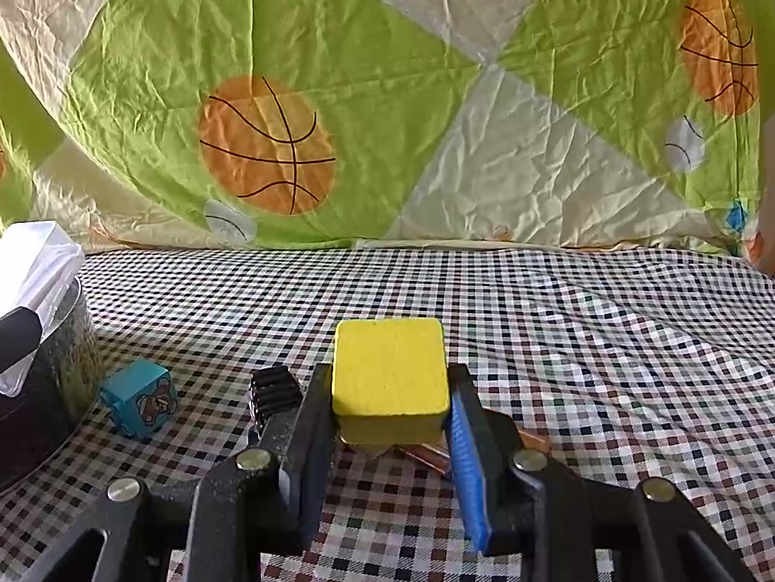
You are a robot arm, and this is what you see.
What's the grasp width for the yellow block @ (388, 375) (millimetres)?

29 mm, roughly.

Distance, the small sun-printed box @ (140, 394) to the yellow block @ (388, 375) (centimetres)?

That's roughly 19.0 cm.

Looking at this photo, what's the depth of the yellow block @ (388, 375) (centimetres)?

Maybe 10.8 cm.

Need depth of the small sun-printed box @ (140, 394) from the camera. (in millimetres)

220 mm from the camera.

